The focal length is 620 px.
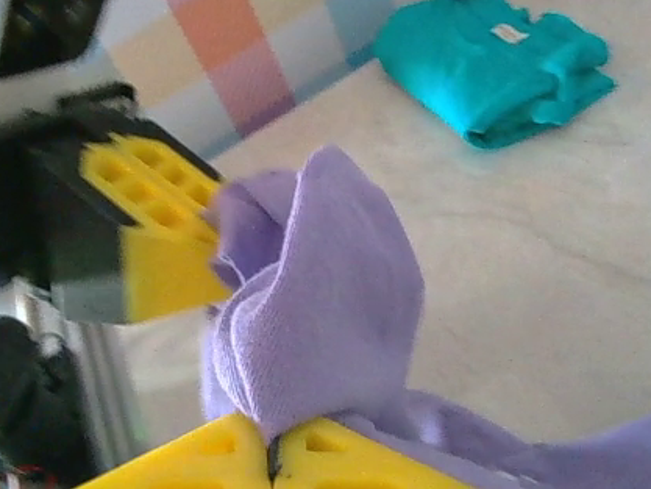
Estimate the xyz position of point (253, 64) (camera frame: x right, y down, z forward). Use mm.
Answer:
(-90, -224, 750)

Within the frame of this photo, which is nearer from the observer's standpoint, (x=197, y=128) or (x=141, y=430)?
(x=141, y=430)

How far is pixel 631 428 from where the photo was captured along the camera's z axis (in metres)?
0.335

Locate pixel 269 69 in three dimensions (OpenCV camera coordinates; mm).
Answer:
(-71, -221, 763)

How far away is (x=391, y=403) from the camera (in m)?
0.100

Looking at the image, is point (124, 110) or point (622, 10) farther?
point (622, 10)

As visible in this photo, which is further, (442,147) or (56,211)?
(442,147)

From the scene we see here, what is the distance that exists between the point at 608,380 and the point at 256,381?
37.4 centimetres

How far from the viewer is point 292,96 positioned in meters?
0.801

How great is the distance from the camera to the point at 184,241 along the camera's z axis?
17.9 cm

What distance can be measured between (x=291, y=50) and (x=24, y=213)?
24.33 inches

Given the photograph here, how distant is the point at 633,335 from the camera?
1.377 feet

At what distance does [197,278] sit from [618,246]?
378 mm

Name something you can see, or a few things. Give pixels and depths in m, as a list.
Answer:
- t-shirt [325,294]: 0.102 m

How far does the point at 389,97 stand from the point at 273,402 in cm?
63.3

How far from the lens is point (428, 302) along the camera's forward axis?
489 mm

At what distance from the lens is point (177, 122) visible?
742 millimetres

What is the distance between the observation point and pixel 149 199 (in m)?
0.189
